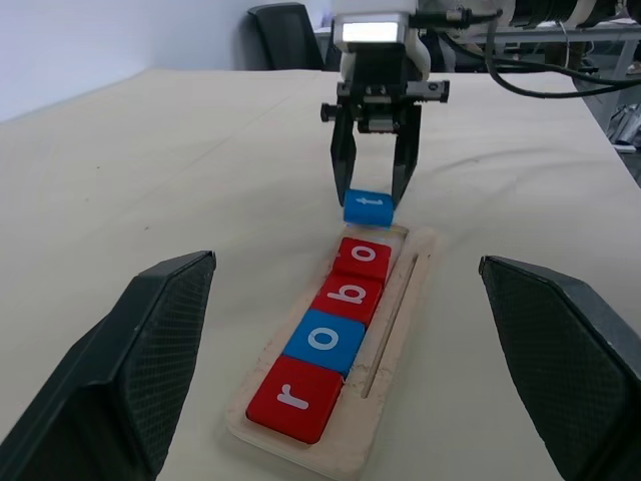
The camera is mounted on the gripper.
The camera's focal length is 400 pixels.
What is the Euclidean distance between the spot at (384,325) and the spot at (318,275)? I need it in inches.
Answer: 2.5 in.
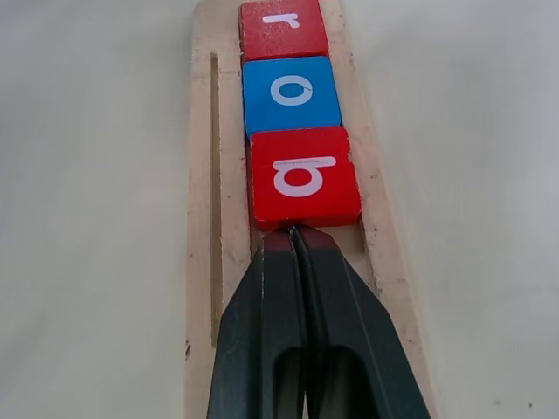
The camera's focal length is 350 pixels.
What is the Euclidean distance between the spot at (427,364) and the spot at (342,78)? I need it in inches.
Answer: 3.8 in.
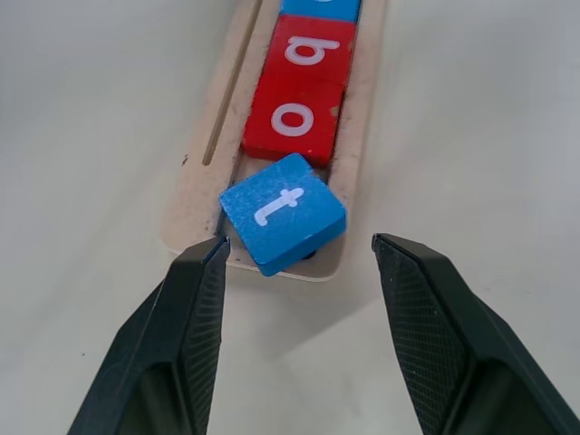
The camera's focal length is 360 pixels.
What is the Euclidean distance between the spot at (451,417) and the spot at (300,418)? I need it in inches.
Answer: 2.0 in.
